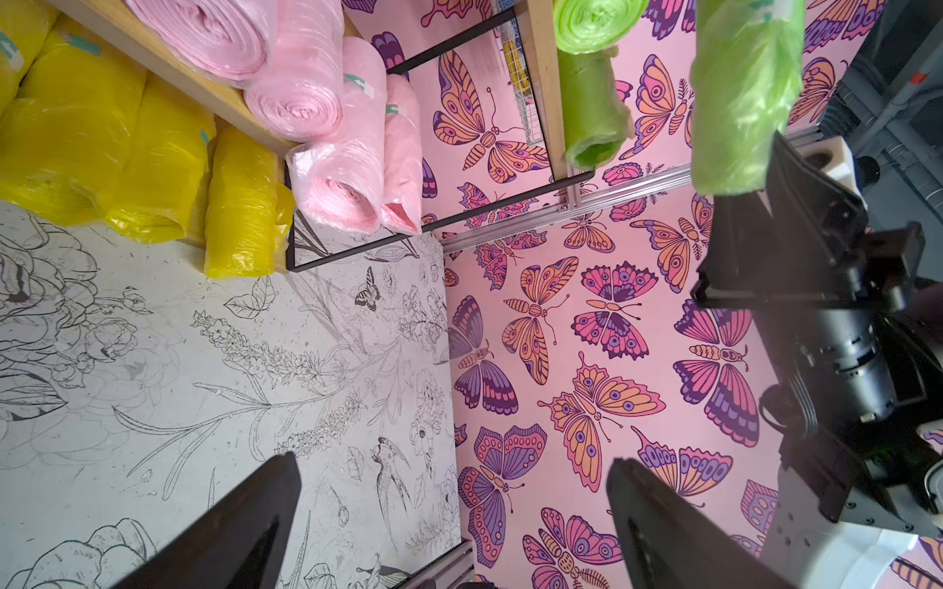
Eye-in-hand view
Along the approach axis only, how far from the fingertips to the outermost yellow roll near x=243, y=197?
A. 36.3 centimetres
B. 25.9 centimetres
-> B
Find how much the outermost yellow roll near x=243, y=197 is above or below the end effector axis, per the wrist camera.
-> Up: 1.8 centimetres
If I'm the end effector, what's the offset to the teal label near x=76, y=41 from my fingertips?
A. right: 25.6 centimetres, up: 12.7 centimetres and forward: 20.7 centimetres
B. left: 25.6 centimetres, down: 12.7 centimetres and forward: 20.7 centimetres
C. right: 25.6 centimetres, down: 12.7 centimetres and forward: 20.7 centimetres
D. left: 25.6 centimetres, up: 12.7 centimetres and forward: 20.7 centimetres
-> D
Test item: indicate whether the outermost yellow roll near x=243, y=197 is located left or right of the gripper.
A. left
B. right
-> A
